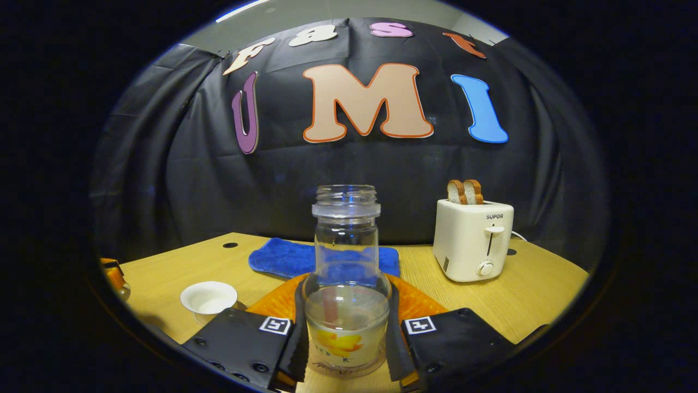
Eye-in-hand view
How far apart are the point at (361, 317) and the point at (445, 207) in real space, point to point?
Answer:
They're about 0.414 meters apart.
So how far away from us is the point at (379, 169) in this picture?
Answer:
The depth is 0.516 meters.
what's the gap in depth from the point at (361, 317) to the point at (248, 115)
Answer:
Looks like 0.432 meters.
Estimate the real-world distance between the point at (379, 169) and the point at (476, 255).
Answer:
Close to 0.380 meters.
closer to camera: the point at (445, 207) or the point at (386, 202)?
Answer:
The point at (445, 207) is nearer the lens.
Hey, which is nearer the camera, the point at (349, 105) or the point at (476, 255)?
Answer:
The point at (476, 255), by the look of it.
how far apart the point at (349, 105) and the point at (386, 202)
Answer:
Somewhere around 0.376 meters.
